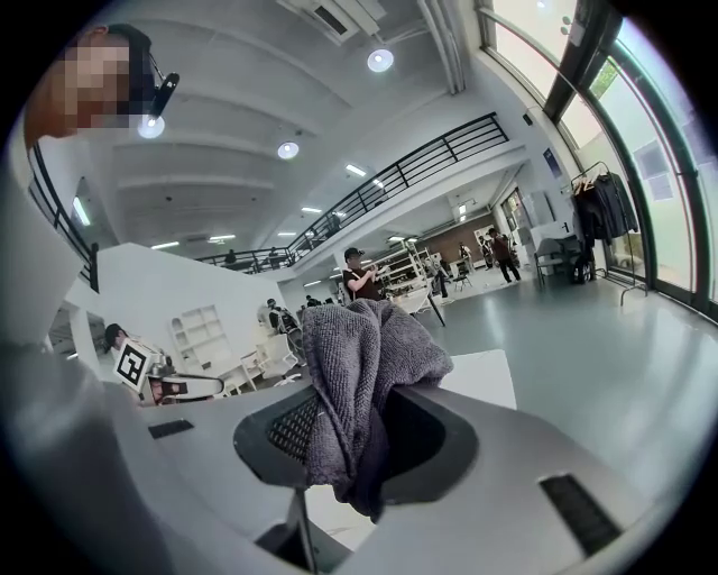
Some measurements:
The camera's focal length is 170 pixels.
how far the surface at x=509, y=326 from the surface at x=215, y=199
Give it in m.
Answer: 8.38 m
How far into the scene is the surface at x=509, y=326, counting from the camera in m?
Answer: 1.76 m
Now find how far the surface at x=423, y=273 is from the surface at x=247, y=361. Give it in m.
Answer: 4.58 m
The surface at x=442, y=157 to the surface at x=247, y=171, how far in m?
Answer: 5.74 m
